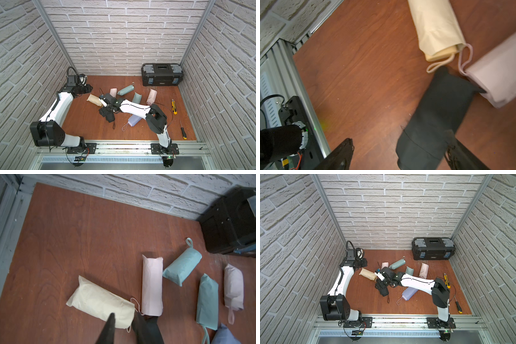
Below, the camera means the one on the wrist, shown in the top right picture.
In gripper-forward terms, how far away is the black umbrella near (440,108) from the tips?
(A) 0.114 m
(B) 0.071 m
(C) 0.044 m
(B)
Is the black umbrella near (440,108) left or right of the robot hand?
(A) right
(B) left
(A)
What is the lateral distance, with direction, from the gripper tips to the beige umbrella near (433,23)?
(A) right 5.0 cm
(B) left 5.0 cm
(A)
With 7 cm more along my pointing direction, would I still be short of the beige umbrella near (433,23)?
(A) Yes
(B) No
(A)
